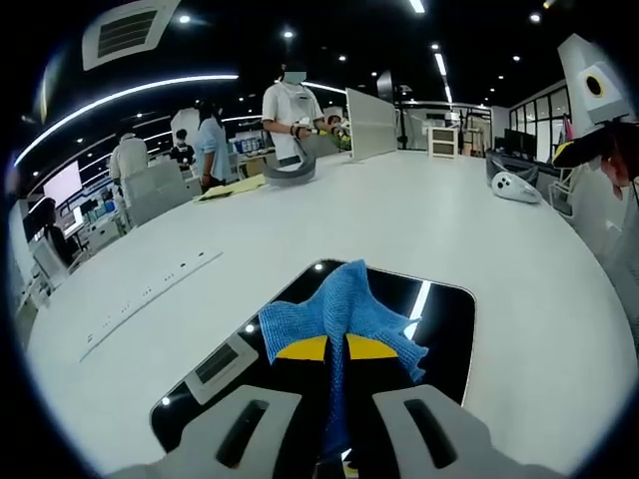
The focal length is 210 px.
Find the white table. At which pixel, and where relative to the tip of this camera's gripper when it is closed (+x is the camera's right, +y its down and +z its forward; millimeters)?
(419, 220), offset (135, -87, 171)

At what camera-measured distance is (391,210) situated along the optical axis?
338 mm

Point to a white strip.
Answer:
(150, 296)

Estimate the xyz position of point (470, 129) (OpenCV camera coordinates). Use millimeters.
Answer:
(3693, -3064, 4066)

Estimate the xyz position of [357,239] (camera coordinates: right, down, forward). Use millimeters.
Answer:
(33, -7, 263)

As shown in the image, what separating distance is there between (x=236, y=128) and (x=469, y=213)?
610.0 centimetres

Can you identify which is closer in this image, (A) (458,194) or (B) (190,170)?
(A) (458,194)

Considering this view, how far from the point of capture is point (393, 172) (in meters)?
0.634

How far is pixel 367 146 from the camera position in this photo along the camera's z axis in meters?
1.007

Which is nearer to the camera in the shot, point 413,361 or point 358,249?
point 413,361

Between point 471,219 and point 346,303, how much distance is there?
273mm

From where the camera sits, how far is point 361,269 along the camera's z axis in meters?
0.151

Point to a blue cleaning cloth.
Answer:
[344, 309]

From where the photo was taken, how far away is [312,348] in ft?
0.292

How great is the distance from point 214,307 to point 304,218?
21.3cm

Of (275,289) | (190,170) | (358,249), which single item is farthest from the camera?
(190,170)

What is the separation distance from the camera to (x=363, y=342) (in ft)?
0.313

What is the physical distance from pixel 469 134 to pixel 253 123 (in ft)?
19.536

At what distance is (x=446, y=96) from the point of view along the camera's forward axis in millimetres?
4386

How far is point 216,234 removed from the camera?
1.110 ft

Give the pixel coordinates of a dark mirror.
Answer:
(439, 319)
